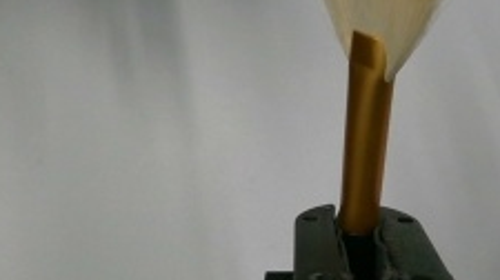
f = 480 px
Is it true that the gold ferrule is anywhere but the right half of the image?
no

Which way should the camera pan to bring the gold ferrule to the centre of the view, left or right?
right

